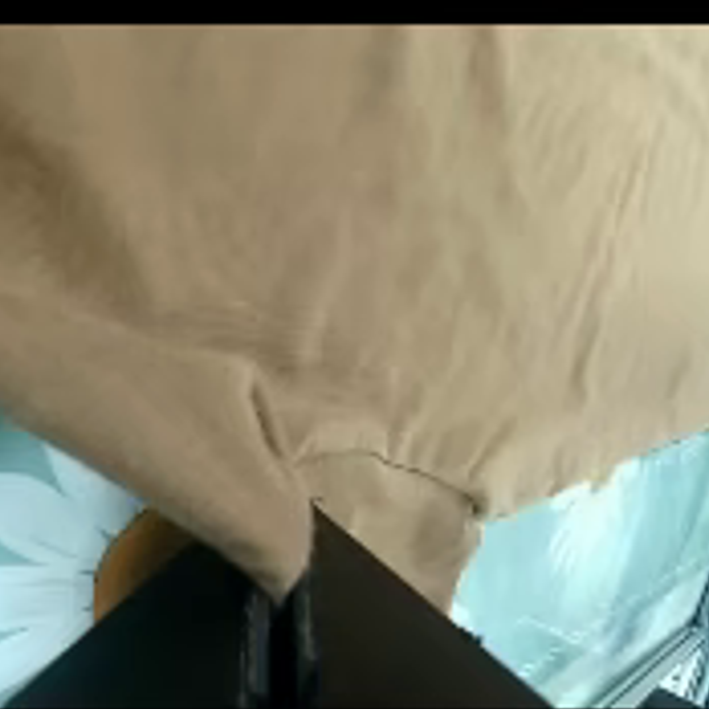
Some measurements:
Q: For this image, determine the depth of the spot at column 46, row 95. [millimeters]
A: That's 166 millimeters.
Q: What's the distance to the spot at column 99, row 128 from the camera position? [millimeters]
A: The camera is 178 millimeters from the spot at column 99, row 128.
Q: Find the depth of the spot at column 397, row 299. [millimeters]
A: Estimated at 278 millimeters.
Q: Which one's nearer, the spot at column 466, row 405 or the spot at column 295, row 181?
A: The spot at column 295, row 181, I think.
Q: I'd like the distance from the camera to the spot at column 107, row 124. [millimeters]
A: About 181 millimeters.
Q: What's the depth of the spot at column 446, row 291 in this frame? [millimeters]
A: It's about 298 millimeters away.
Q: Measure how far the spot at column 295, row 181 and the spot at column 446, row 291 are from each other. [millimeters]
A: Around 82 millimeters, point to point.
Q: Can you estimate how far the spot at column 466, row 405 is from the spot at column 107, row 124? [millimeters]
A: The distance is about 177 millimeters.
